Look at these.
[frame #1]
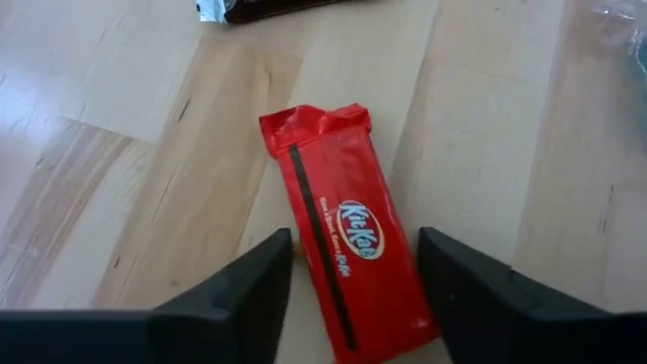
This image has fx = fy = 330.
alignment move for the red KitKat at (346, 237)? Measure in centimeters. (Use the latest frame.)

0.4 centimeters left, 0.6 centimeters up

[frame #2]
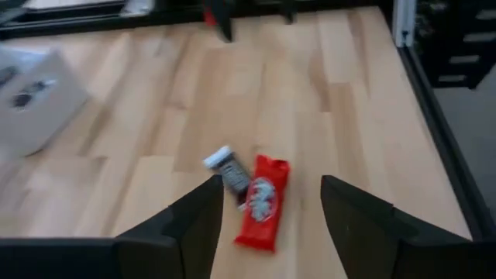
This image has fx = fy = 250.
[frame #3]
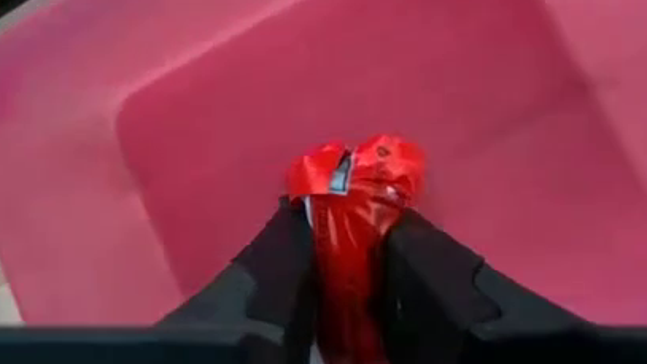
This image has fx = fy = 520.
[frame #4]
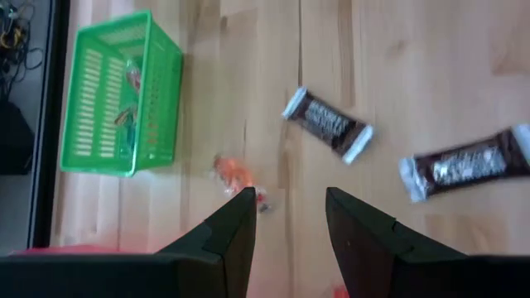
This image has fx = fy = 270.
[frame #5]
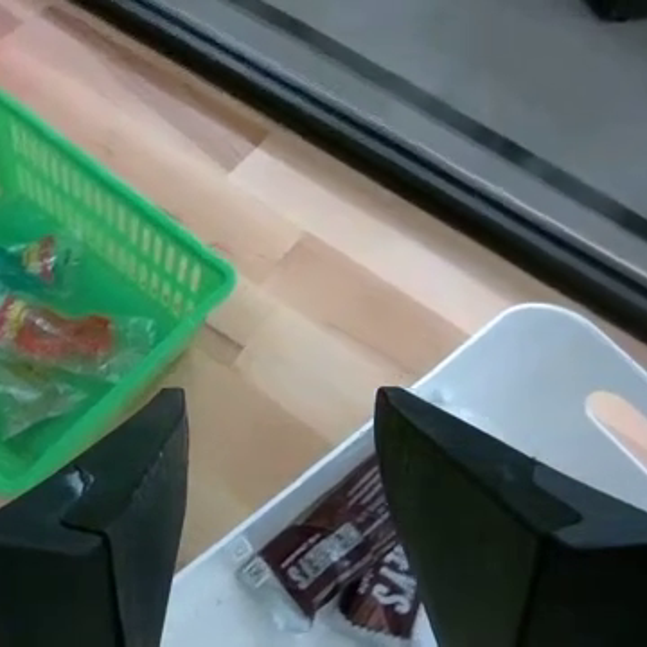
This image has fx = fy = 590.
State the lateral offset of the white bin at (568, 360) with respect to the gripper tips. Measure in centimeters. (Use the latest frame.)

10.4 centimeters right

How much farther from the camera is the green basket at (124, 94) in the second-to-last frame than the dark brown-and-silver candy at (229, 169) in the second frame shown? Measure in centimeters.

5.8 centimeters

